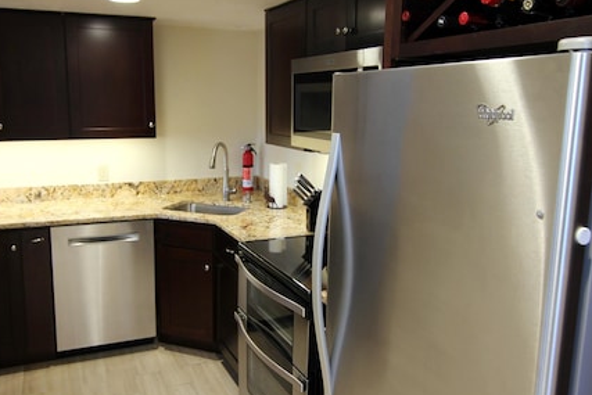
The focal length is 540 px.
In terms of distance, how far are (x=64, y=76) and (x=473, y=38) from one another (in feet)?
8.88

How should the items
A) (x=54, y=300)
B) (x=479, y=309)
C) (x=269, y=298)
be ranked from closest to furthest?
(x=479, y=309), (x=269, y=298), (x=54, y=300)

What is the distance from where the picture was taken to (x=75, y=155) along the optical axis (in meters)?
3.68

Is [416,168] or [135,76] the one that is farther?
[135,76]

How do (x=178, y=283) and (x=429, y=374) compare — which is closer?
(x=429, y=374)

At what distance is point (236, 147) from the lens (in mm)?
4202

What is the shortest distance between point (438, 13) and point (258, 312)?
1.57m

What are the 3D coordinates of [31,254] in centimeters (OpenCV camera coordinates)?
(-157, 34, 312)

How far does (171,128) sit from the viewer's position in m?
3.97

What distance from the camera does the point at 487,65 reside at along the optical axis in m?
1.04

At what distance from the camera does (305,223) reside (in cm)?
317

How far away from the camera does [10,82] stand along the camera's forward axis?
319 cm

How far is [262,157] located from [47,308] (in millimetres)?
1876

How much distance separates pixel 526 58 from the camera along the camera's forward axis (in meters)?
0.96

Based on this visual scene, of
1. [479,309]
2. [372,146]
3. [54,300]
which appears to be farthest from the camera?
[54,300]

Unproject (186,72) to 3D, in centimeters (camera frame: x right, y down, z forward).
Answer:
(-81, -92, 396)

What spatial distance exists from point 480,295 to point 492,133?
320 millimetres

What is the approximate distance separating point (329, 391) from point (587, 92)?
3.82 ft

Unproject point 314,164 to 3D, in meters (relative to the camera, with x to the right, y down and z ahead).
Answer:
(0.11, -0.21, 3.39)

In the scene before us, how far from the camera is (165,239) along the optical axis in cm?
337

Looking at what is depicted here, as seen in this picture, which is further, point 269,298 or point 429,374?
point 269,298

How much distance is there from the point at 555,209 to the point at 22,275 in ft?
9.99

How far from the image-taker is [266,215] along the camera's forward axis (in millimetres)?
3406
